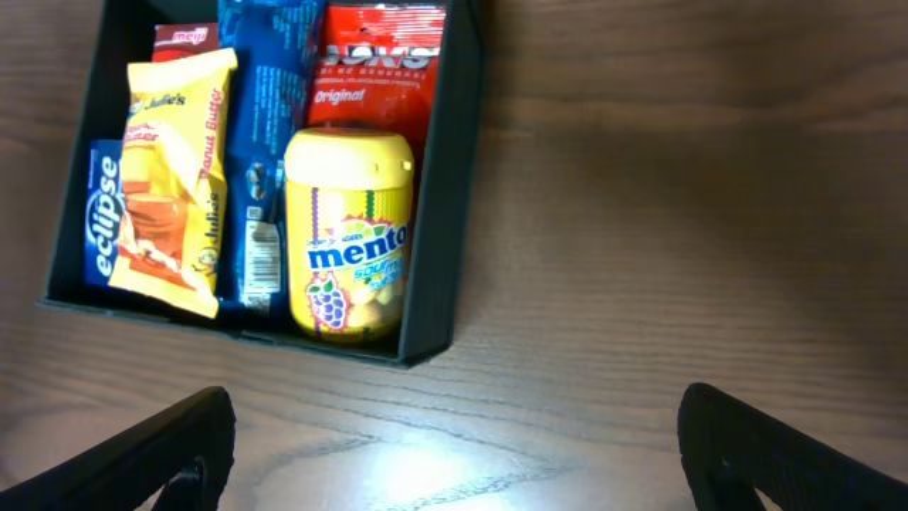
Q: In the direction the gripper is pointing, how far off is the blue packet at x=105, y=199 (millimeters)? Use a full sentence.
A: Counting only the direction the gripper points, the blue packet at x=105, y=199 is ahead of the jaw tips by 150 mm.
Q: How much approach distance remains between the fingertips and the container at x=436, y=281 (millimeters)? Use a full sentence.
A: The forward offset of the container at x=436, y=281 from the gripper's fingertips along the approach axis is 120 mm.
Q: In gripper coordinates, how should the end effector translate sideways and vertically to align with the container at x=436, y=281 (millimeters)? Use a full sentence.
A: To line the gripper up with the container at x=436, y=281 in its own frame, it should move 7 mm left and 31 mm down.
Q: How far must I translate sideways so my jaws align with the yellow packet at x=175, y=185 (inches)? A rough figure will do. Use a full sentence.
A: The lateral move that lines the hand up with the yellow packet at x=175, y=185 is 5 in left.
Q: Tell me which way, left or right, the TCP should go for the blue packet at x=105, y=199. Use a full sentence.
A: The blue packet at x=105, y=199 is positioned to the gripper's left.
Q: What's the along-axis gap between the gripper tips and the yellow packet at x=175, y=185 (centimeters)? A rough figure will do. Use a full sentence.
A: Along where the gripper points, the separation between its tips and the yellow packet at x=175, y=185 is 13 cm.
